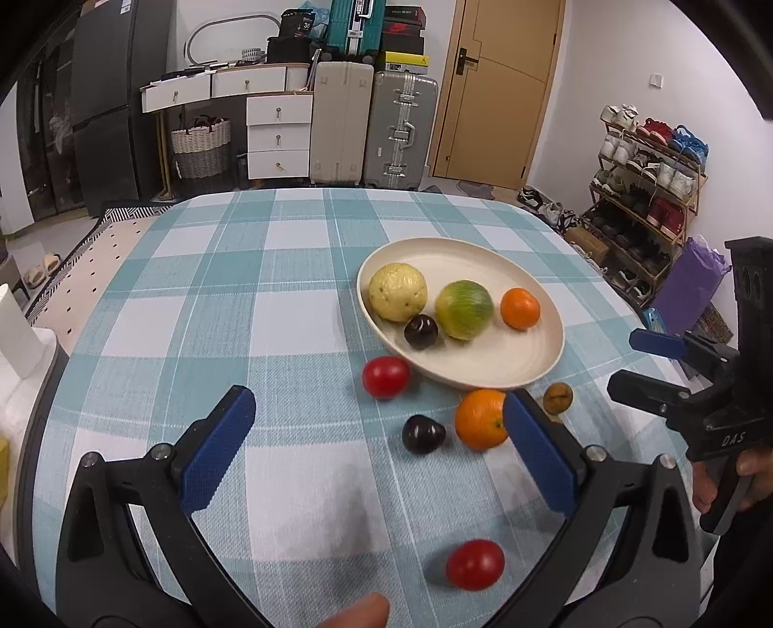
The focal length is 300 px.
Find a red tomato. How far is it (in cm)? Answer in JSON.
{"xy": [385, 376], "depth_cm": 18.4}
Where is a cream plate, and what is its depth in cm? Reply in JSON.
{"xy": [503, 358], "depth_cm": 23.5}
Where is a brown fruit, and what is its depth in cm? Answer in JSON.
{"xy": [556, 400], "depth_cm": 18.6}
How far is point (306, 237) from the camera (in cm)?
34.6
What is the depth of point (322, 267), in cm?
30.4
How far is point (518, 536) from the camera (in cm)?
12.6
